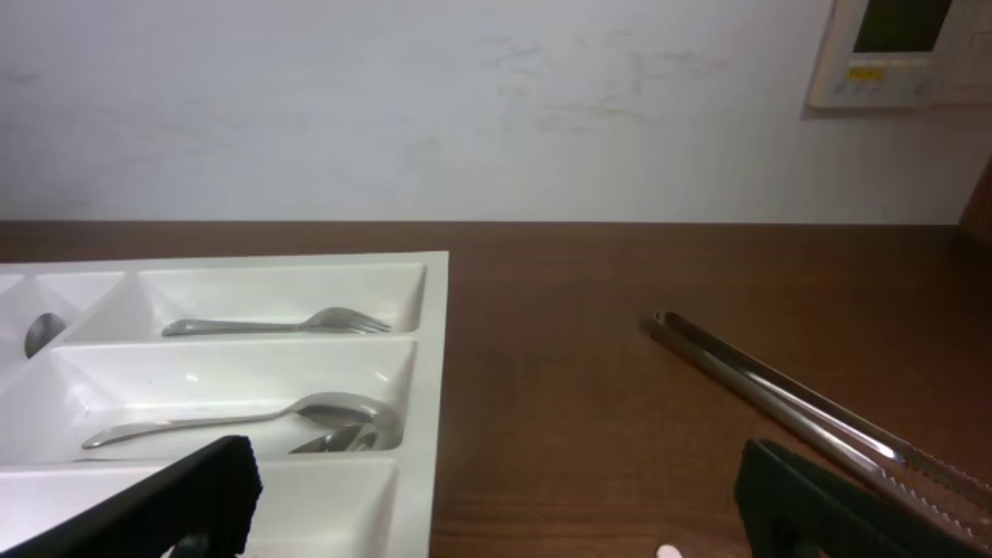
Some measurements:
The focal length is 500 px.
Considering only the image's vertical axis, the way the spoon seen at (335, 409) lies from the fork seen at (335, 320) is down.
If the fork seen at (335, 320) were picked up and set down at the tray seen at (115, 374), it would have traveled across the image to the left.
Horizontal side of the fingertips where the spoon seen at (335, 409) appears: left
